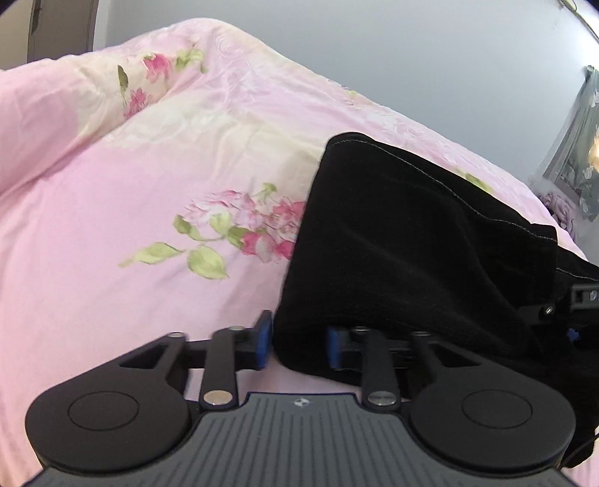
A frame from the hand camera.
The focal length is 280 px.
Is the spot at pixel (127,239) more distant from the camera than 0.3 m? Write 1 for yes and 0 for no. 0
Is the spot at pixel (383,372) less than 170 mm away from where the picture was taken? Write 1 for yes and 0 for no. 1
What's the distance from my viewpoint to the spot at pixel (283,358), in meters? That's 0.131 m.
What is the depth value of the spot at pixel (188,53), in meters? 0.395 m, roughly.
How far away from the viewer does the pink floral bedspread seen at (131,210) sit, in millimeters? The camera is 196 mm from the pink floral bedspread seen at (131,210).
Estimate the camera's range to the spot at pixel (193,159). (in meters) The camera is 0.256 m from the spot at pixel (193,159).
